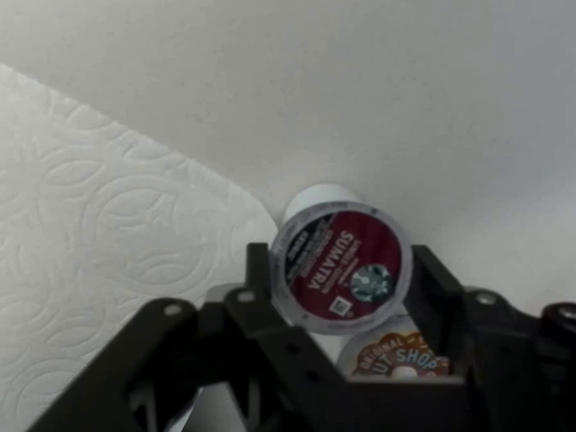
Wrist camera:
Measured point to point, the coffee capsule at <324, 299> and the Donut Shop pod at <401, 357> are 3.9 cm apart.
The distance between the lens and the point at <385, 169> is 19.6 cm.
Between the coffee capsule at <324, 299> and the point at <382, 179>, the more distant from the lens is the point at <382, 179>.
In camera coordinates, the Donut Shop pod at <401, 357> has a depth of 17.1 cm.
